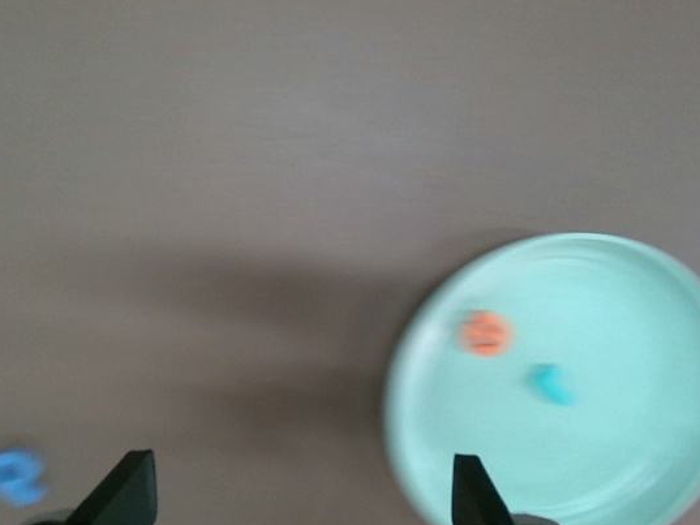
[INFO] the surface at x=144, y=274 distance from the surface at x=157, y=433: 9.6 cm
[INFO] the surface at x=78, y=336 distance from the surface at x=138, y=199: 8.7 cm
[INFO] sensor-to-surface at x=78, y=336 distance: 28.6 cm
